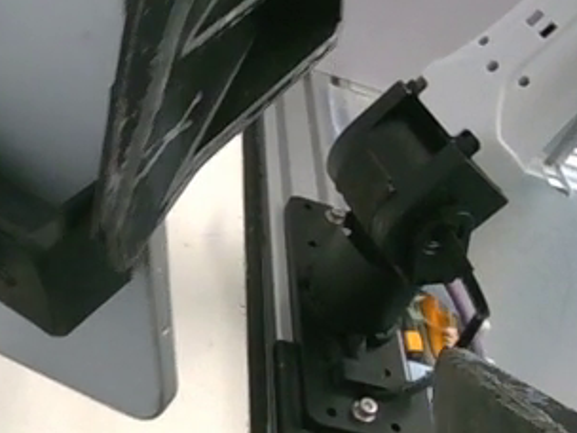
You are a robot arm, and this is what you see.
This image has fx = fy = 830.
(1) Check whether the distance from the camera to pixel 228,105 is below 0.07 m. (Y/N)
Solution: N.
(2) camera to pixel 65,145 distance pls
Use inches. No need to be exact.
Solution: 6 in.
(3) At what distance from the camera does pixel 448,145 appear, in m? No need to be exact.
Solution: 0.42 m.
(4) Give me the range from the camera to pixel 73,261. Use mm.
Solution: 145 mm.
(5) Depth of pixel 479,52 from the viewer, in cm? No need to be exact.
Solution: 43 cm.
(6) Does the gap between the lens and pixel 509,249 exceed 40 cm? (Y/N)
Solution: Y.
